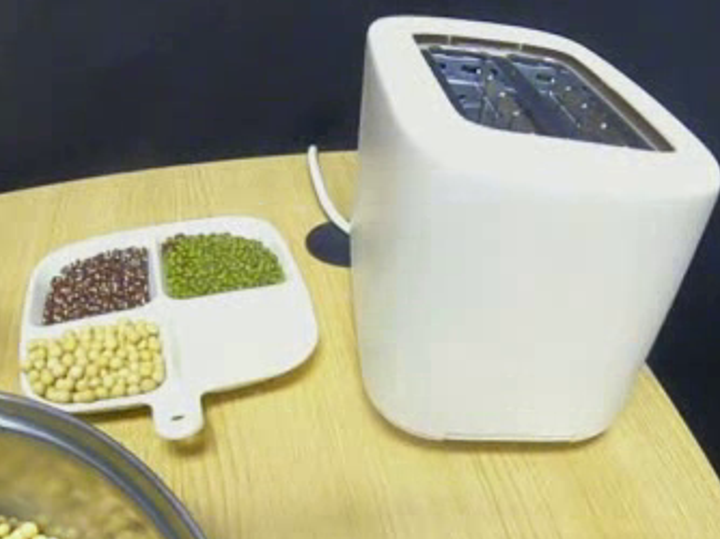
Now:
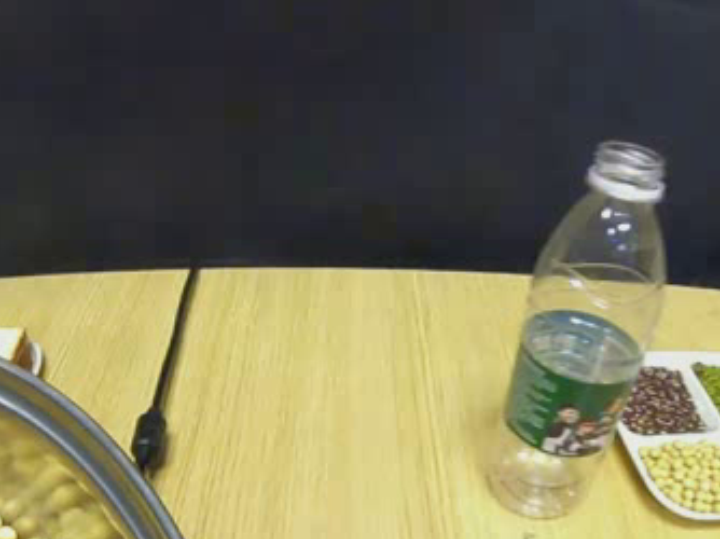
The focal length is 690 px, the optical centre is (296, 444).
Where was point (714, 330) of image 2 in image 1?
[247, 197]
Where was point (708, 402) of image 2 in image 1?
[160, 275]
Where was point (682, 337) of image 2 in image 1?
[191, 210]
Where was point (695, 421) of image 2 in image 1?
[136, 299]
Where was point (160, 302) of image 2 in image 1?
out of view
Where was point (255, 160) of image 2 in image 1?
out of view
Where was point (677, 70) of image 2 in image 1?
out of view
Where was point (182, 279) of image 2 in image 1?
out of view
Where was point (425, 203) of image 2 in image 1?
out of view
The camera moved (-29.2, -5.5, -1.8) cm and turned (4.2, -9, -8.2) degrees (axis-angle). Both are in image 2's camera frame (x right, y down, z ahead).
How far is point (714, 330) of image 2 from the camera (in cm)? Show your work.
In image 1: (247, 197)
Lens distortion: too large to triangulate
Depth by eye ≈ 51.5 cm
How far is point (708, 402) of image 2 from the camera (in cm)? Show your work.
In image 1: (160, 275)
Lens distortion: too large to triangulate
Depth by eye ≈ 42.0 cm
